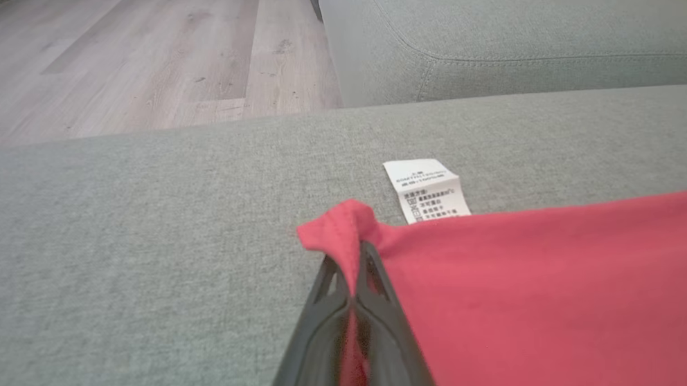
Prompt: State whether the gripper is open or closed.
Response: Closed, pinching fabric

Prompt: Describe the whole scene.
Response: A dark gripper holds the corner of a red cloth over a grey upholstered surface. A white tag with printed text sticks out from behind the cloth. Another grey upholstered piece and a pale wood-look floor are visible in the background.

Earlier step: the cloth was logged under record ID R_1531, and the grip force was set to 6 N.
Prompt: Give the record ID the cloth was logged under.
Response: The cloth was logged under record ID R_1531.

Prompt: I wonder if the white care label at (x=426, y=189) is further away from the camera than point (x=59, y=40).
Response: no

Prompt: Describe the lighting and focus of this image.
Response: Soft, even light; slightly blurry

